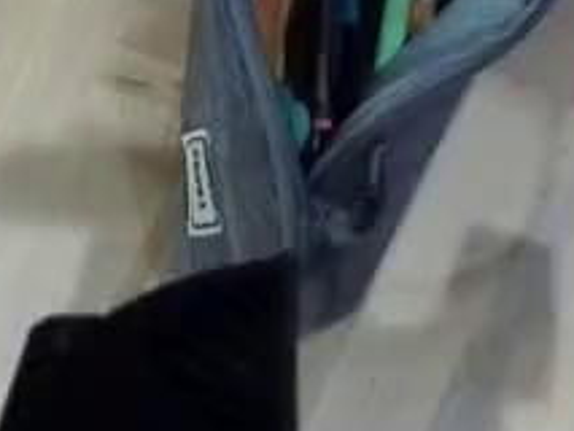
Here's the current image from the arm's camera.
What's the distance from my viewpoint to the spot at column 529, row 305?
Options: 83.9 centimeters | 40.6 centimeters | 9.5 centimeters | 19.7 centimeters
40.6 centimeters
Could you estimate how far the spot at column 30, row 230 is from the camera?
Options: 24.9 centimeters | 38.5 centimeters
38.5 centimeters
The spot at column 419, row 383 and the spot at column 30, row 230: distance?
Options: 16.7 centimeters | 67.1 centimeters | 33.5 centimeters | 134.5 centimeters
16.7 centimeters
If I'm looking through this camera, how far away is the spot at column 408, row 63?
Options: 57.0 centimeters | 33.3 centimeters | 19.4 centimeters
33.3 centimeters
